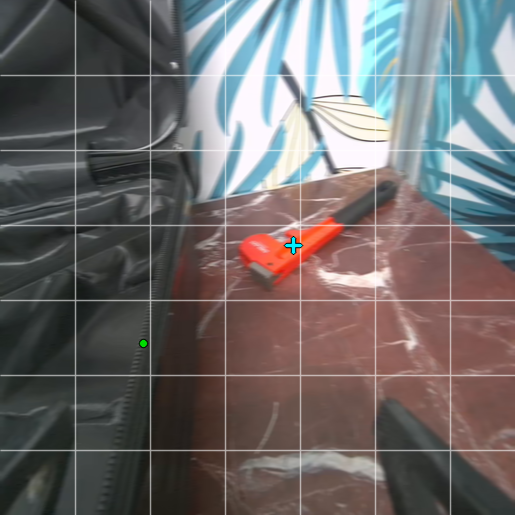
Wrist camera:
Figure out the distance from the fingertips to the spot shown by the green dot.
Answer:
53mm.
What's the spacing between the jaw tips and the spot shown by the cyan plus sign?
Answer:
241mm.
